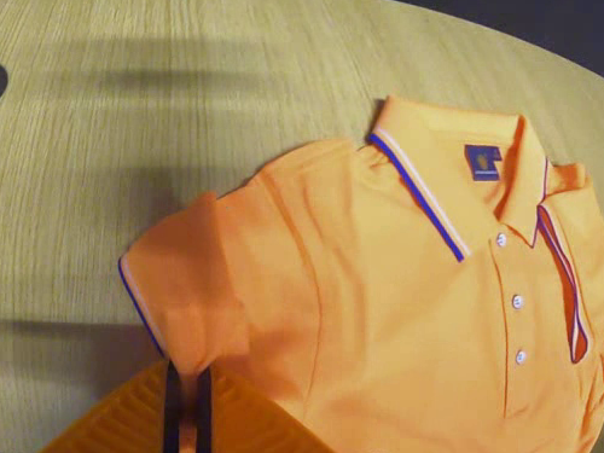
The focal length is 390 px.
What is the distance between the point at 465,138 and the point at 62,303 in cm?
31.4

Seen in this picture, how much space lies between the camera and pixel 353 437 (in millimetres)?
192

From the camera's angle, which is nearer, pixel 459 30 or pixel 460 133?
pixel 460 133

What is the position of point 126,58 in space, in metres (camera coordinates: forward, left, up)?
(0.234, 0.120, 0.140)

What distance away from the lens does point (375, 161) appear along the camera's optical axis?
0.256m

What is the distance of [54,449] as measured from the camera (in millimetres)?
74

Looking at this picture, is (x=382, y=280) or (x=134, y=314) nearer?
(x=134, y=314)

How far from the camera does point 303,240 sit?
221 millimetres

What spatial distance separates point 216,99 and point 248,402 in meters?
0.211

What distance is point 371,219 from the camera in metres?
0.236

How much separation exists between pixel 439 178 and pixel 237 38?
0.195 meters

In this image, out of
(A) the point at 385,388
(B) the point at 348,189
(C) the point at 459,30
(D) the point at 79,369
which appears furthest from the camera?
(C) the point at 459,30

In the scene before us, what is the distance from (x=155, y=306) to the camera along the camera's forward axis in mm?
155

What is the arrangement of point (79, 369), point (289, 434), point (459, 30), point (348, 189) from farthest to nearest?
point (459, 30)
point (348, 189)
point (79, 369)
point (289, 434)

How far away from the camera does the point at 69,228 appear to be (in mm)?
184

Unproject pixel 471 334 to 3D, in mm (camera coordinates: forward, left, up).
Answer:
(233, -118, -80)

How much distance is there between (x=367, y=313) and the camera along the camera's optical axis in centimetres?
21.7

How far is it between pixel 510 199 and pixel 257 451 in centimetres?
27.2

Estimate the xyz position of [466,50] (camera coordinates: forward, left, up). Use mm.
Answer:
(368, -202, 211)

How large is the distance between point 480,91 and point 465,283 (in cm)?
22.6

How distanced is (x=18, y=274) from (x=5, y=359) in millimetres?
56

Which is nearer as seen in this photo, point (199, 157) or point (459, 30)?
point (199, 157)

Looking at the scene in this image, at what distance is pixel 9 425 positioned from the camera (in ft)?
0.450
